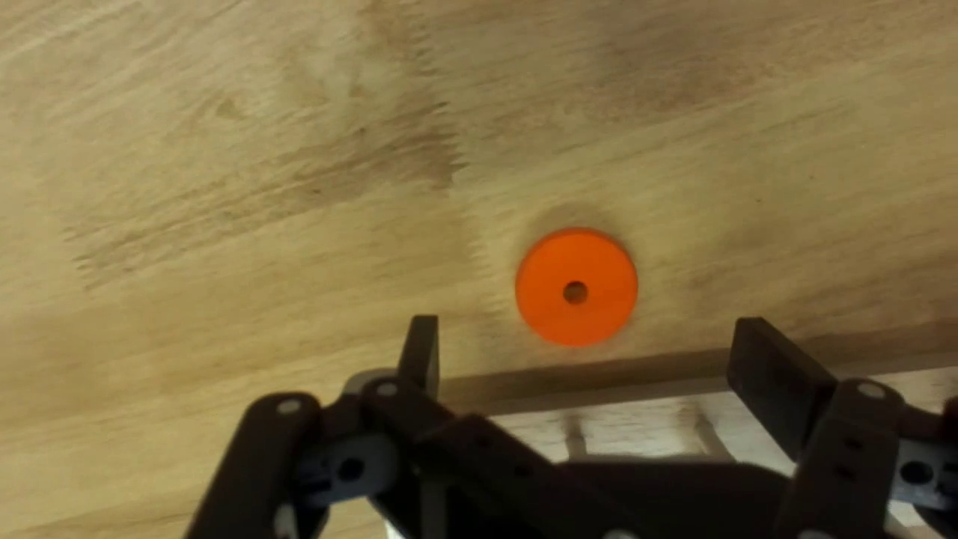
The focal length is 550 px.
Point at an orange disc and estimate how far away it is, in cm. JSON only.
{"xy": [550, 289], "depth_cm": 17.1}
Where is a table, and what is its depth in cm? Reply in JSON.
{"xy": [224, 300], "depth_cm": 18.5}
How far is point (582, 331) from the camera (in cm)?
17.3
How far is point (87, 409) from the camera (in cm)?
19.7
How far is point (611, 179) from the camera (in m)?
0.169
